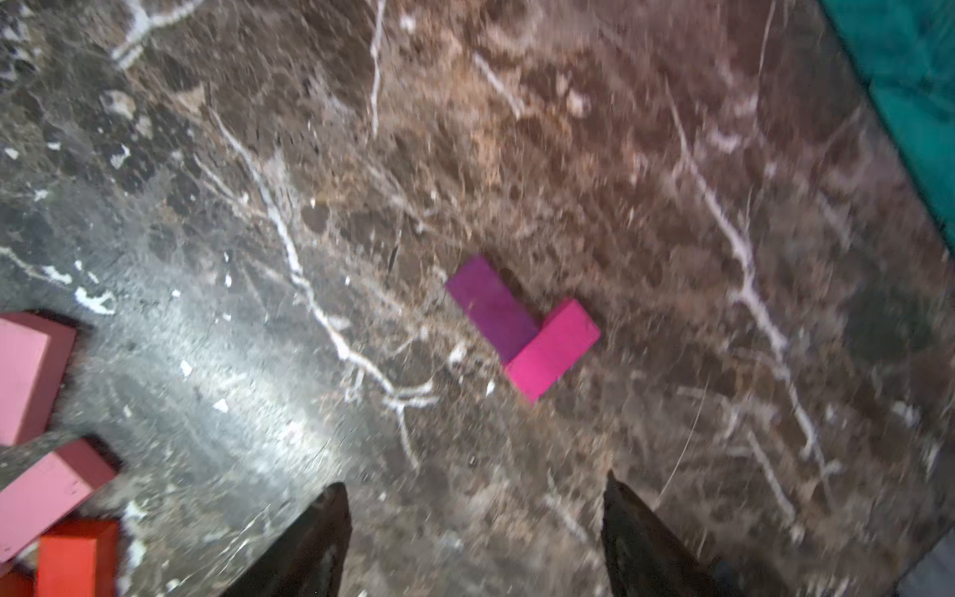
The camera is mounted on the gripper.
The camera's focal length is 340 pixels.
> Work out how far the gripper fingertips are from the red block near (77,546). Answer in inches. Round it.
About 10 inches.
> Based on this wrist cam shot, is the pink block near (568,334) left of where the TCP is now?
no
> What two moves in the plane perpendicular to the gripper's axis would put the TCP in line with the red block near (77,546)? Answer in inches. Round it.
Left: 9 inches, then down: 4 inches.
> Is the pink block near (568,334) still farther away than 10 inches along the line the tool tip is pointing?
no
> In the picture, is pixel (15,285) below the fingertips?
No.
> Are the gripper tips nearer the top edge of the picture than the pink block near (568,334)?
No.
